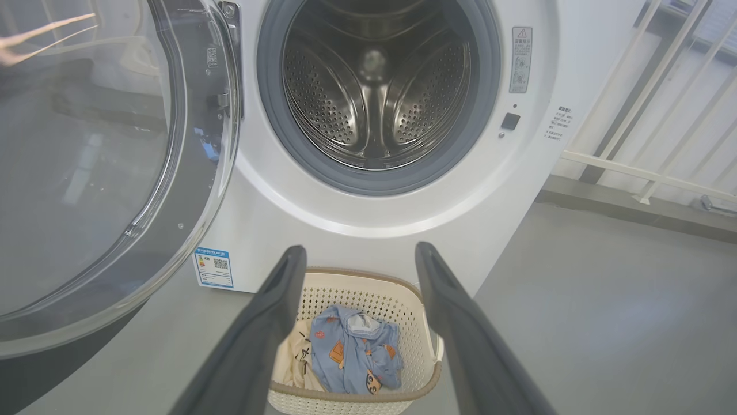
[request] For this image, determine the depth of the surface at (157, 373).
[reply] About 44.8 cm.
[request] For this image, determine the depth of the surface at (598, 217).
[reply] About 125.1 cm.
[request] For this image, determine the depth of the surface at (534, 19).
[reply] About 34.0 cm.
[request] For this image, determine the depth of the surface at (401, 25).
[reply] About 36.4 cm.
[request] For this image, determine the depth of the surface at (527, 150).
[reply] About 42.6 cm.
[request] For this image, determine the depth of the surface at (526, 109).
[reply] About 40.5 cm.
